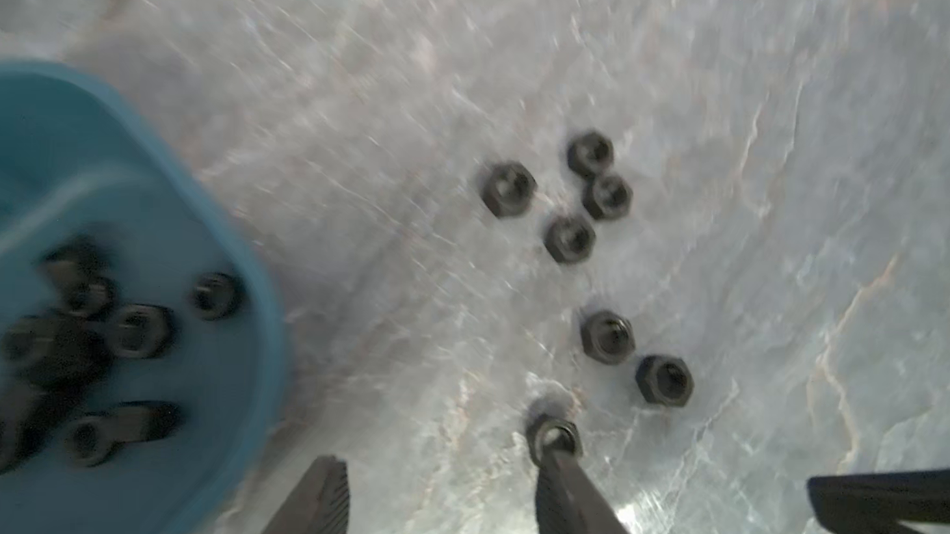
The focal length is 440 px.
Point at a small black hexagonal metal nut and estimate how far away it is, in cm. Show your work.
Location: (589, 155)
Edge pixels: (568, 164), (612, 144)
Apparent size = √((612 − 568)² + (164 − 144)²) = 48 px
Actual size ≈ 2.5 cm
Depth = focal length × actual size ÷ apparent size = 440 × 2.5 ÷ 48 = 22.9 cm
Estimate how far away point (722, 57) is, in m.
0.265
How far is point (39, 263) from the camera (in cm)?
18.0
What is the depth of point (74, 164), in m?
0.196
